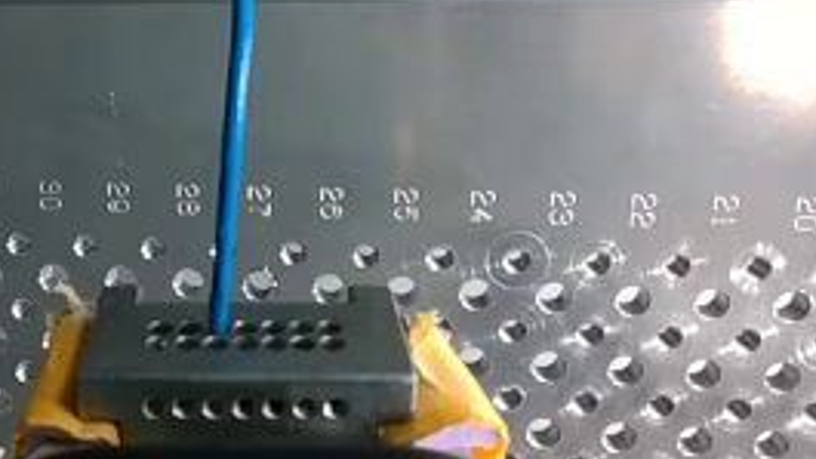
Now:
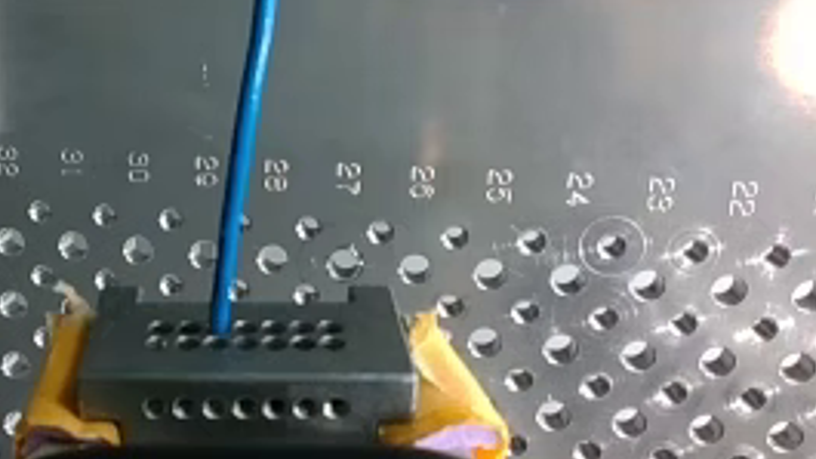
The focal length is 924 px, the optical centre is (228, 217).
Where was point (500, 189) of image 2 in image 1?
[407, 207]
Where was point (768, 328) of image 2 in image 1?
[673, 336]
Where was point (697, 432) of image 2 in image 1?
[610, 440]
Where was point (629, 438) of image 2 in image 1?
[544, 448]
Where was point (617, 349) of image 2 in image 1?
[527, 361]
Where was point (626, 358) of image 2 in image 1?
[537, 370]
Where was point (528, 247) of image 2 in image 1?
[436, 264]
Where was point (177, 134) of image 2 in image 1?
[86, 161]
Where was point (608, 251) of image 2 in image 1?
[513, 265]
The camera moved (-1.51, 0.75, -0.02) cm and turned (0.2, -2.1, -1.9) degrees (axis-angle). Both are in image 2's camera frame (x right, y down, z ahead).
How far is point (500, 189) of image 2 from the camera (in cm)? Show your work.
Same point in image 1: (407, 207)
Lens distortion: small
With the camera's turn undone = (407, 207) rotated by (-0.2, 2.1, 1.9) degrees = (443, 217)
Disparity in x = 443 - 500 = -57 px
Pixels from centre = 443 - 228 = 215 px
Depth = (focal length * move right - pixels from centre * move ahead) / disparity = (924 * (-1.51) - 215 * (-0.02)) / (-57) = (-1395.24 - (-4.3)) / (-57) = -1390.94 / (-57) = 24.4 cm
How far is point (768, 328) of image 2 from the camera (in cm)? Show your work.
Same point in image 1: (673, 336)
Lens distortion: small
With the camera's turn undone = (673, 336) rotated by (-0.2, 2.1, 1.9) degrees = (711, 357)
Disparity in x = 711 - 768 = -57 px
Pixels from centre = 711 - 228 = 483 px
Depth = (focal length * move right - pixels from centre * move ahead) / disparity = (924 * (-1.51) - 483 * (-0.02)) / (-57) = (-1395.24 - (-9.66)) / (-57) = -1385.58 / (-57) = 24.3 cm
